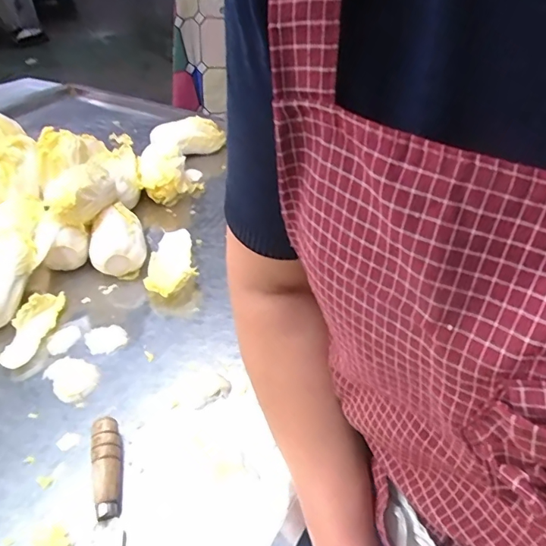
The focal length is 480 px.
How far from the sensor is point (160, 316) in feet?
2.02

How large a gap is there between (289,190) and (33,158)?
2.090ft

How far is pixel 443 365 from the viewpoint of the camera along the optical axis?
0.623 feet

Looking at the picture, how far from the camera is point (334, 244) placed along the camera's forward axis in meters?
0.21

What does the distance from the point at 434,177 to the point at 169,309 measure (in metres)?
0.51

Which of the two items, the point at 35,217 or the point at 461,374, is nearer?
the point at 461,374

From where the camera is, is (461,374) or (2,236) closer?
(461,374)

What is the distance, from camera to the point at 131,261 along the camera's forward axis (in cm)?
65.8

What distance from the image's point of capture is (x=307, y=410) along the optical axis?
0.35 meters

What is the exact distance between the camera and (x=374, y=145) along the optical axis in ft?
0.58

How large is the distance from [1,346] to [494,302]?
585 mm

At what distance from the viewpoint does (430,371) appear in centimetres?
20.4

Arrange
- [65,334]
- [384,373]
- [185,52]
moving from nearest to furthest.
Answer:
[384,373] → [65,334] → [185,52]

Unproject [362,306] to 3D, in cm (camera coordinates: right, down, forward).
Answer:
(4.1, 1.5, 21.6)

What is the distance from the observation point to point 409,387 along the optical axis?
0.751 feet

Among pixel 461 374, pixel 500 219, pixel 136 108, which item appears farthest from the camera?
pixel 136 108

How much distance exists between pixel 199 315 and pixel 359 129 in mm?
467

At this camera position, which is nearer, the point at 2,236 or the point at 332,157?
the point at 332,157

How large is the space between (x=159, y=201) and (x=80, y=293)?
0.23m

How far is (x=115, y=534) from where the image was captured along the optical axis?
0.42 m

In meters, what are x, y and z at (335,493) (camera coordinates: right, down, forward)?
(0.045, 0.157, 0.340)

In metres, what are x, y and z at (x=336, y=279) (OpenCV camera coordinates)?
(0.029, 0.003, 0.221)

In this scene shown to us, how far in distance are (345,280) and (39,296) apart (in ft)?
1.69
